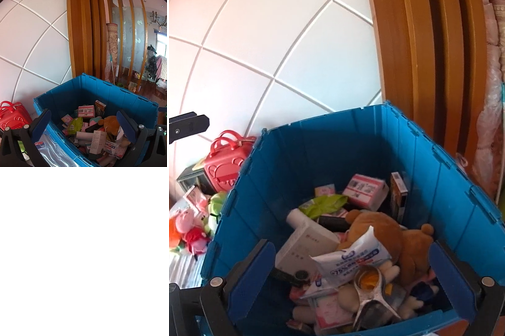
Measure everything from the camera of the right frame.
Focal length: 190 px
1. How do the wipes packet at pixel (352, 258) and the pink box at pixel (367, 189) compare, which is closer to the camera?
the wipes packet
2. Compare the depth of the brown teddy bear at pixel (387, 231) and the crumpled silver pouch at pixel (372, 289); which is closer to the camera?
the crumpled silver pouch
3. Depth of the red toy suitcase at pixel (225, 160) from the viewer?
roughly 702 millimeters
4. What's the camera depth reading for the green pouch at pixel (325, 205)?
roughly 532 millimeters
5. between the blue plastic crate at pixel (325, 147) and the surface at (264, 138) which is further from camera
the blue plastic crate at pixel (325, 147)
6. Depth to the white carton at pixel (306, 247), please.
roughly 346 millimeters
